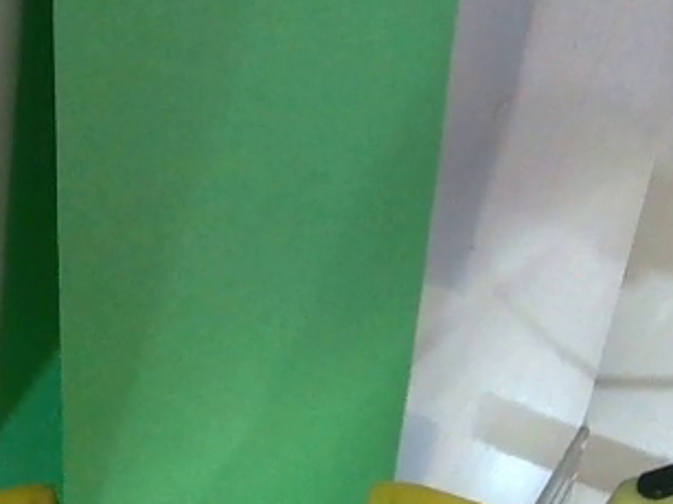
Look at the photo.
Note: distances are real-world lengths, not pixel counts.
Measured point to point, the point at x=266, y=104 and the point at x=134, y=478 are 5 centimetres apart.
Looking through the camera, the point at x=73, y=248 is about 9 centimetres away.
The distance between the lens and the point at x=498, y=23 is 22 centimetres.
In this image, the depth of the point at x=266, y=104 is roughly 11 centimetres.
